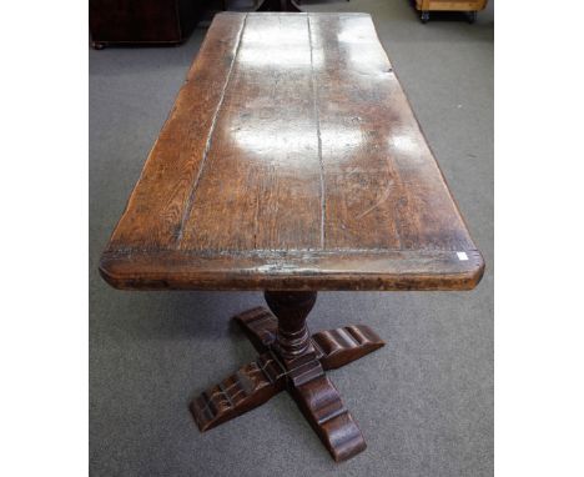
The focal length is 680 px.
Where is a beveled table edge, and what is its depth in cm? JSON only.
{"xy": [293, 269], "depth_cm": 132.3}
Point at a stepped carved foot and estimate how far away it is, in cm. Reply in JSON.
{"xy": [293, 370], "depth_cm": 200.0}
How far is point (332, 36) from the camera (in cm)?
224.5
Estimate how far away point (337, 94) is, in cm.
187.0
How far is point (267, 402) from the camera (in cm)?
203.2
